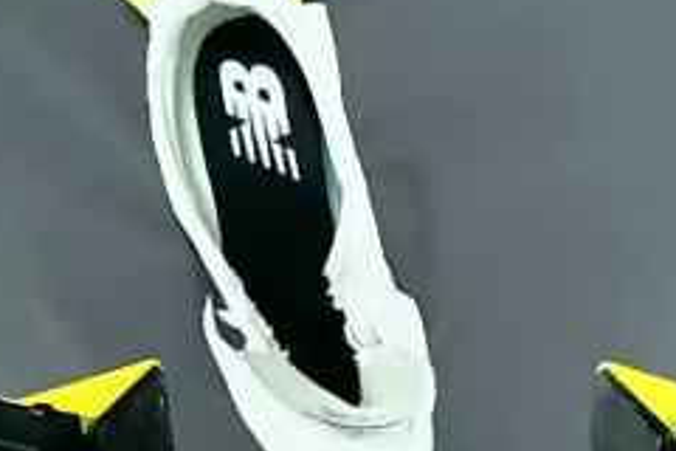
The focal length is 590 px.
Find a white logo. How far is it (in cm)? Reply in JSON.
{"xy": [249, 85], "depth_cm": 25.5}
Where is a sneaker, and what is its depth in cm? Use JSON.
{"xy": [268, 142], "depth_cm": 25.9}
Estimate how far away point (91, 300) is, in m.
0.309
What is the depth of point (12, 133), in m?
0.294
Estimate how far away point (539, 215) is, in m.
0.336
